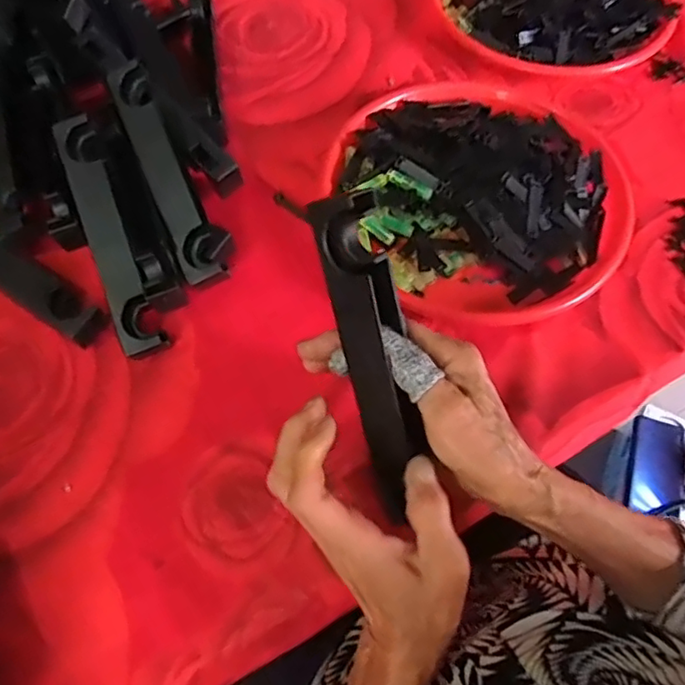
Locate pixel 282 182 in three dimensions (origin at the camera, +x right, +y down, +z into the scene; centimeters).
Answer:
(-5.3, -14.4, 55.2)

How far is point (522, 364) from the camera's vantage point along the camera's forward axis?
465 millimetres

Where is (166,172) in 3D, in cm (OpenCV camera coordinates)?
(-14.0, -13.6, 49.1)

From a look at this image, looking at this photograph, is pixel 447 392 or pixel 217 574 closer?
pixel 447 392

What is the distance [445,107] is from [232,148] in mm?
202

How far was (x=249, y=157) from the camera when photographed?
56.6 cm

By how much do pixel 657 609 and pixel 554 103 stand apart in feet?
1.479

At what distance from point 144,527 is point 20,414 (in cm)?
13.6

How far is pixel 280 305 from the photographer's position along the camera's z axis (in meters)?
0.483

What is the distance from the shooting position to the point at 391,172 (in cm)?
50.5

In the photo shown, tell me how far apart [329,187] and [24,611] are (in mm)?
370

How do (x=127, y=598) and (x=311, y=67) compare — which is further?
(x=311, y=67)

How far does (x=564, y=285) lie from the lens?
19.24 inches

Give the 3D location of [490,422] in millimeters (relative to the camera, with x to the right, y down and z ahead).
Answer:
(80, 43, 330)

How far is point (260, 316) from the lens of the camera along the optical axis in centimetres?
48.1

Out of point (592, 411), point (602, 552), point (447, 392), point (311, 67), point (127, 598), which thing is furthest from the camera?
point (311, 67)

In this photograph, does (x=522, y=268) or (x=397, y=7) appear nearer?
(x=522, y=268)

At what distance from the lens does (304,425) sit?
1.092 ft

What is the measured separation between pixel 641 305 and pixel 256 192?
339mm

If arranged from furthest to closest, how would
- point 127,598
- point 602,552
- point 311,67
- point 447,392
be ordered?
point 311,67 > point 127,598 > point 602,552 > point 447,392

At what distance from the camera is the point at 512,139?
50.7 centimetres

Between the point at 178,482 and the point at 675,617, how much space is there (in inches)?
12.82

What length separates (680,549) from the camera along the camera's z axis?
361mm
